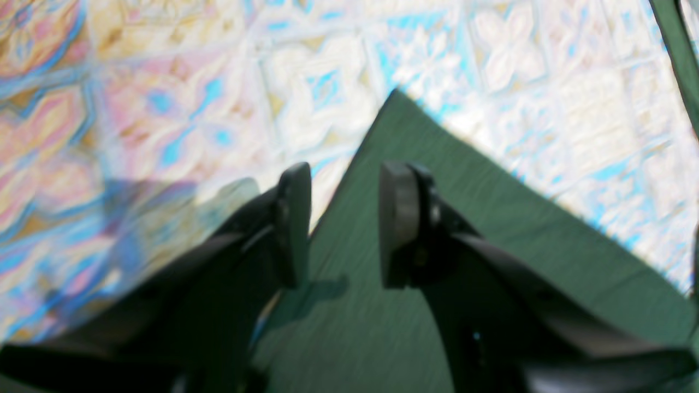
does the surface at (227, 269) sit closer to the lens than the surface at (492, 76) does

Yep.

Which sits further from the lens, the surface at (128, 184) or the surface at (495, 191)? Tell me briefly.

the surface at (495, 191)

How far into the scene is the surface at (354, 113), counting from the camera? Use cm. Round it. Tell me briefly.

I'd estimate 22 cm.

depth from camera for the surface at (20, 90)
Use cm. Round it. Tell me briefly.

I'd say 16 cm.

